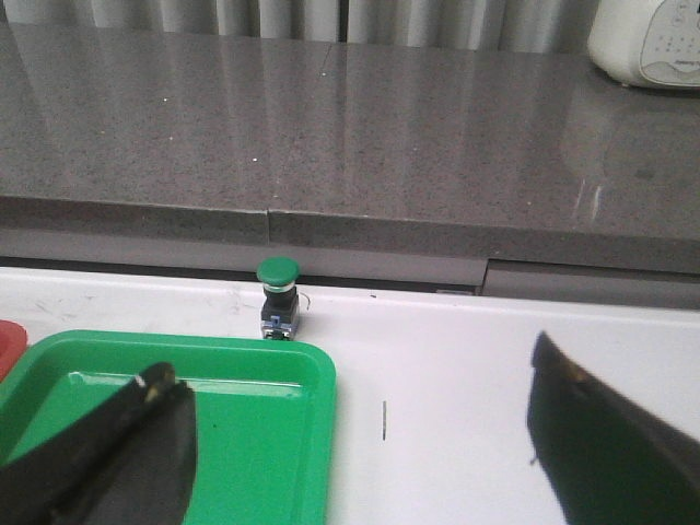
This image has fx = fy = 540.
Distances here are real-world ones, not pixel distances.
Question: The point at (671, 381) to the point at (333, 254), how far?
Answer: Approximately 33.4 cm

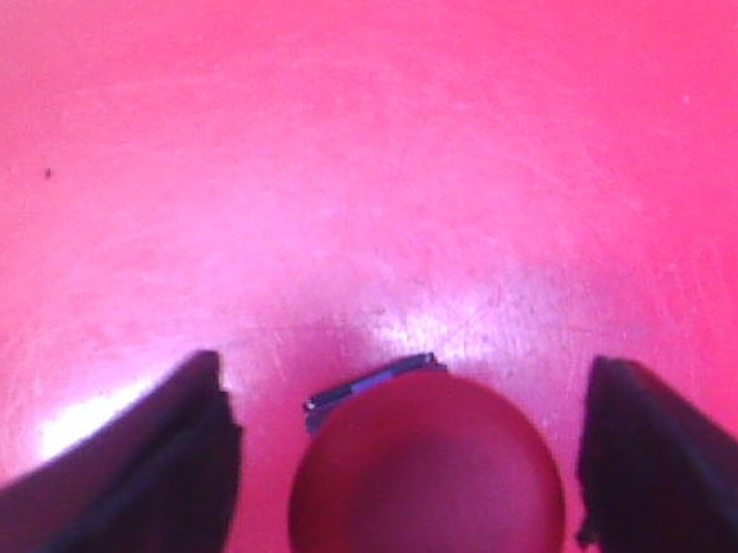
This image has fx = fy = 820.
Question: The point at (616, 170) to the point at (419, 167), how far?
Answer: Approximately 4.8 cm

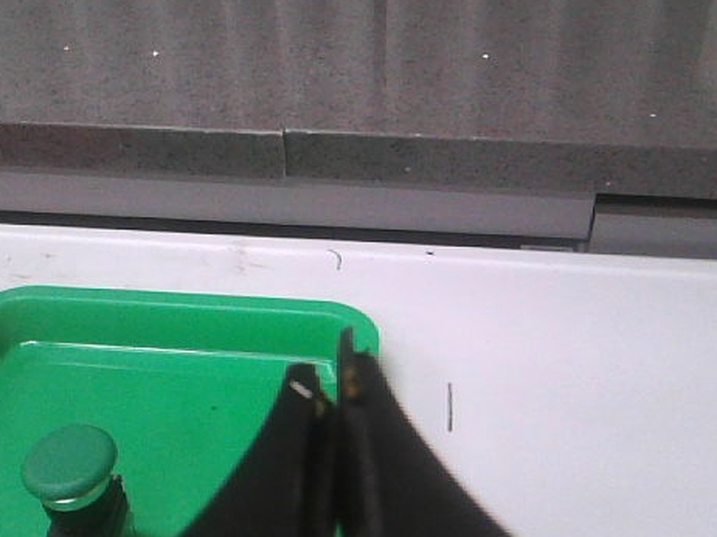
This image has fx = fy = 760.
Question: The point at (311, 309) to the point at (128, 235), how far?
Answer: Approximately 20.5 cm

